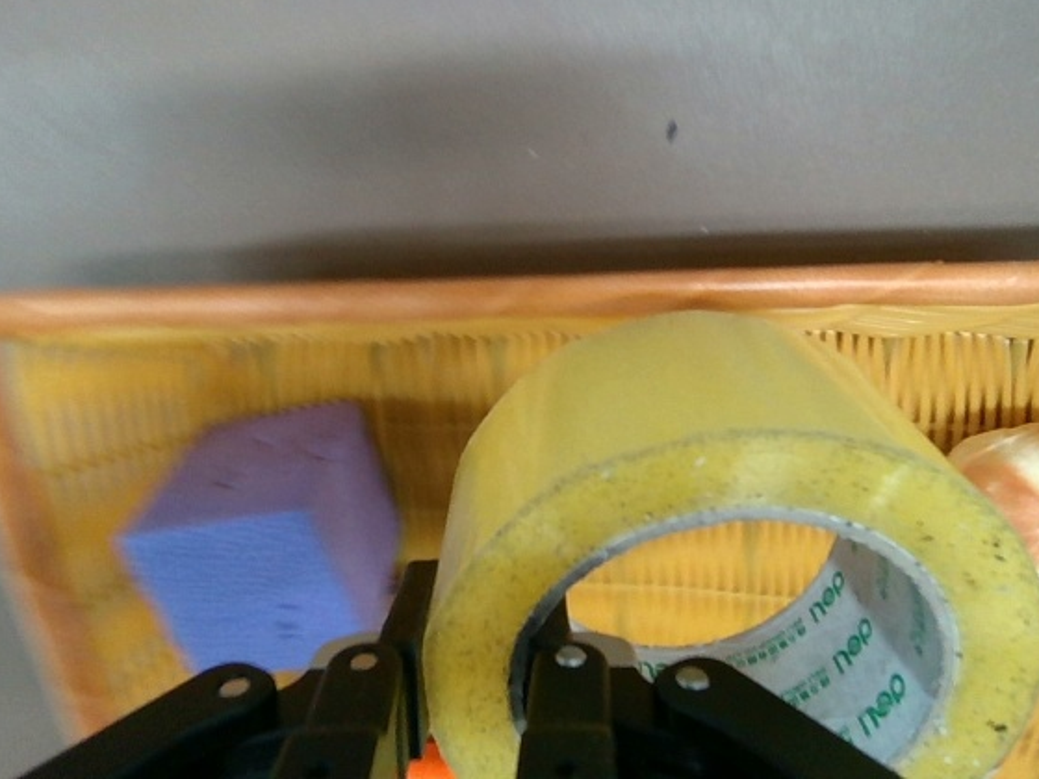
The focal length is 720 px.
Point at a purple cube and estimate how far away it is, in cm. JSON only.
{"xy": [262, 548], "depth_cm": 20.7}
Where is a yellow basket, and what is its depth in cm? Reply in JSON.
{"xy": [76, 394], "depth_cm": 21.8}
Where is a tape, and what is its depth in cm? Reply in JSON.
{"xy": [663, 425], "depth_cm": 10.2}
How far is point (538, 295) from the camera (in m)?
0.18
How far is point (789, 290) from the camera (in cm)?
17.1
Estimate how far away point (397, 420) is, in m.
0.26
